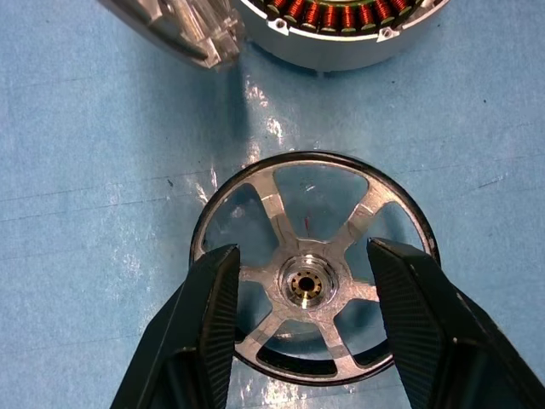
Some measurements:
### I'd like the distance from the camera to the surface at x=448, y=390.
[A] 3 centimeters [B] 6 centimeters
[B]

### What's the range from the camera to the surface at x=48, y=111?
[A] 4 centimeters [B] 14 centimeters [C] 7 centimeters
[B]

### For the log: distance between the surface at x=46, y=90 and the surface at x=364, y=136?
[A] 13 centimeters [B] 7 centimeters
[A]

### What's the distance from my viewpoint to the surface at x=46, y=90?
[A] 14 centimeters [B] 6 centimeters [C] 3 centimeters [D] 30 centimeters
[A]

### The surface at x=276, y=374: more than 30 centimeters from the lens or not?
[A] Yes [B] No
[B]

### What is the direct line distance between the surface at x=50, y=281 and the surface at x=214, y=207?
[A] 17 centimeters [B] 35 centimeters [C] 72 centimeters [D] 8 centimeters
[D]

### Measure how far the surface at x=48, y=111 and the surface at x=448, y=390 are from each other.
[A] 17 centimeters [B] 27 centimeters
[A]

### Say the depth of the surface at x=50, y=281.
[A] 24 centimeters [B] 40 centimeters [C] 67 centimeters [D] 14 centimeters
[D]

